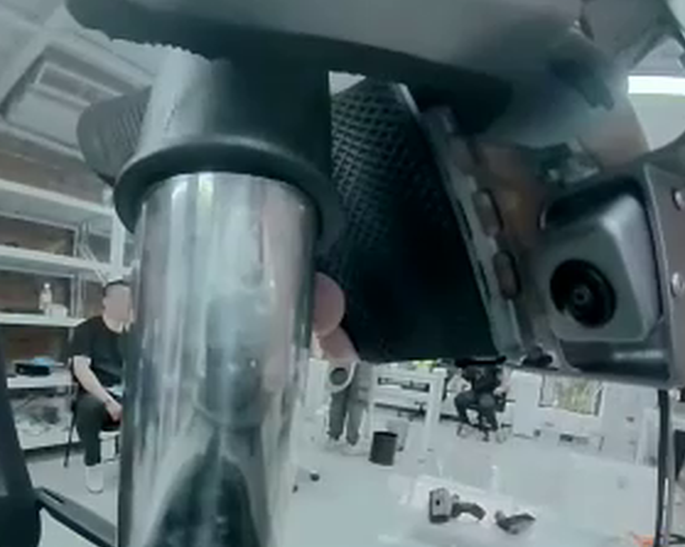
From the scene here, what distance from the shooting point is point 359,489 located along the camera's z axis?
8.810 ft

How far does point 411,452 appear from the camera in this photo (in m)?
4.116

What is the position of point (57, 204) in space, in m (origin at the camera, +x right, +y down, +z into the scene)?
(-1.992, -0.644, 2.271)

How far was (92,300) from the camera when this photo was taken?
2959 mm

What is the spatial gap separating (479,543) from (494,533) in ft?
0.246

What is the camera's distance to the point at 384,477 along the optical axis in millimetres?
3073

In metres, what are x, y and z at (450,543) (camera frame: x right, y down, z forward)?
(0.481, 0.939, 1.230)

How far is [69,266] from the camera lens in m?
2.273

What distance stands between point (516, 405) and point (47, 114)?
22.543 ft

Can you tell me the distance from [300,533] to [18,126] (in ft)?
12.452

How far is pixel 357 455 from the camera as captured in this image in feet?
12.048

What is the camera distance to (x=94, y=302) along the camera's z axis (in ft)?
9.756

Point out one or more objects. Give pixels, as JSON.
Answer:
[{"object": "shiny vacuum wand", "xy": [205, 494]}]

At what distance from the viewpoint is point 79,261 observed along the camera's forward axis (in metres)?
2.310
